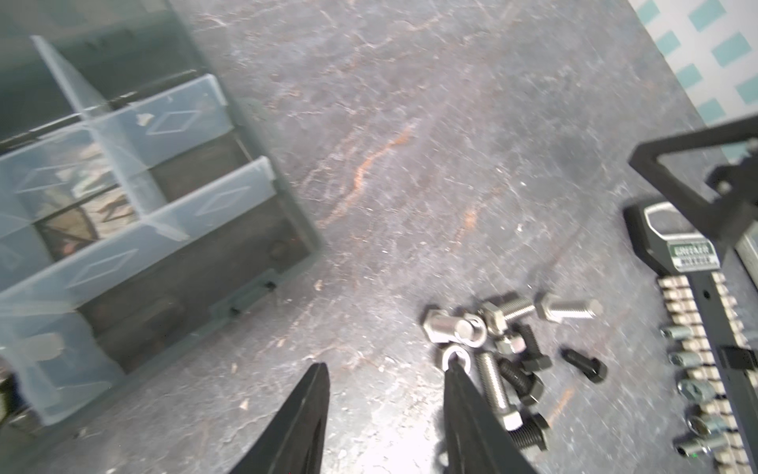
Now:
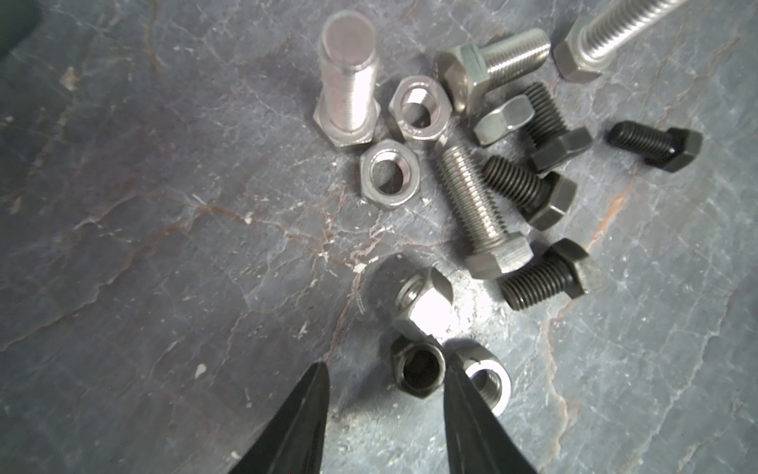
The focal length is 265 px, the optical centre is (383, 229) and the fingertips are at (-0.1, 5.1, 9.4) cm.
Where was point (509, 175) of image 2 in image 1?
[511, 372]
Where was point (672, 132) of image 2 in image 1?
[594, 361]
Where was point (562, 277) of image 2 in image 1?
[535, 436]
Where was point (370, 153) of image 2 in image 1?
[447, 349]
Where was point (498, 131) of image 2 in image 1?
[508, 351]
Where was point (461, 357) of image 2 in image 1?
out of view
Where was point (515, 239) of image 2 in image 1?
[513, 412]
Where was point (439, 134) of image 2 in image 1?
[480, 344]
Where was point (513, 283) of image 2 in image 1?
[511, 434]
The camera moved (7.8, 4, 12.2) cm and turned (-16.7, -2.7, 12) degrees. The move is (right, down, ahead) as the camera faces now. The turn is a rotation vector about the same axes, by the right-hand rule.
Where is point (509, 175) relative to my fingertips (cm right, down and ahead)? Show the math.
In image 1: (511, 372)
Lens distortion: small, but non-square pixels can throw off triangulation
Estimated depth: about 10.8 cm
Right of the camera: about 5.1 cm
Down from the camera: about -2.0 cm
Offset = (right, down, depth) - fingertips = (5.1, -2.0, 10.8) - (-0.1, 5.1, 9.4) = (5.2, -7.1, 1.4) cm
Is that point where the fingertips would close? no
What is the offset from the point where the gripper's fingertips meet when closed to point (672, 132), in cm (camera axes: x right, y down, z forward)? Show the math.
In image 1: (594, 361)
Lens distortion: small, but non-square pixels can throw off triangulation
Estimated depth: about 12.2 cm
Right of the camera: about 13.4 cm
Down from the camera: about -4.2 cm
Offset = (right, down, depth) - fingertips = (13.4, -4.2, 12.2) - (-0.1, 5.1, 9.4) = (13.5, -9.3, 2.8) cm
Is that point where the fingertips would close? no
